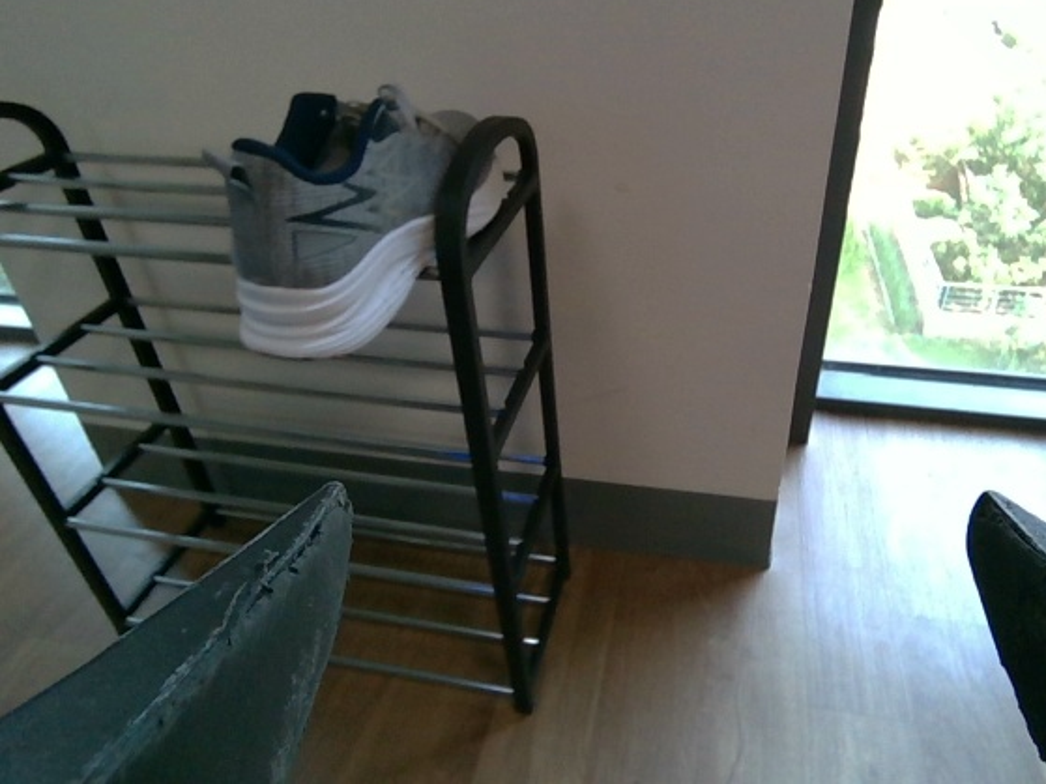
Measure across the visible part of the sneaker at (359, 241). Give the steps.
Real size ≈ 15.4 cm
Edges: (332, 95), (377, 334)
Size in the image = sqrt((377 - 332)^2 + (334 - 95)^2) = 243 px
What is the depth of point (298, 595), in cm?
8.3
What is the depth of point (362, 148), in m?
0.409
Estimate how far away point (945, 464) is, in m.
1.070
